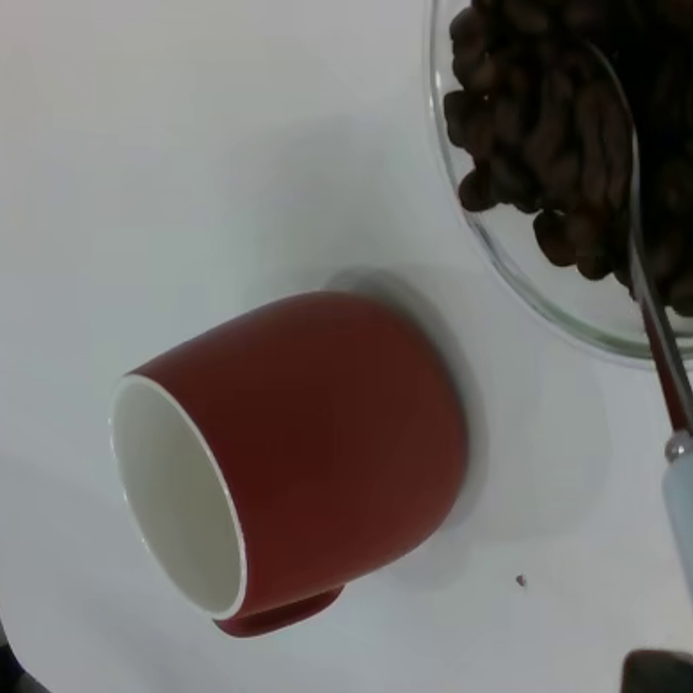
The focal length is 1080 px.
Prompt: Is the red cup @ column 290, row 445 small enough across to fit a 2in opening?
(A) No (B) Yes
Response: A

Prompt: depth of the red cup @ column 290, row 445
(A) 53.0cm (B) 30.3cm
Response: B

